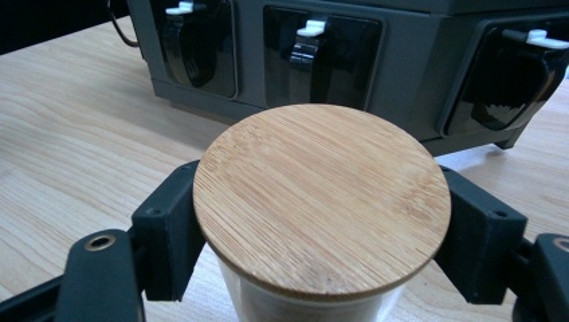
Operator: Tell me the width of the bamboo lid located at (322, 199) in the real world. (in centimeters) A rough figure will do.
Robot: 5 centimeters.
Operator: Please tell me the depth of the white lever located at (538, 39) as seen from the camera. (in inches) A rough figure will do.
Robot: 7 inches.
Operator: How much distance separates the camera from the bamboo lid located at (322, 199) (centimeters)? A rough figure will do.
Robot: 6 centimeters.
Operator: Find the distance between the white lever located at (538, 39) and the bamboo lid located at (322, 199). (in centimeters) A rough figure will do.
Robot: 20 centimeters.
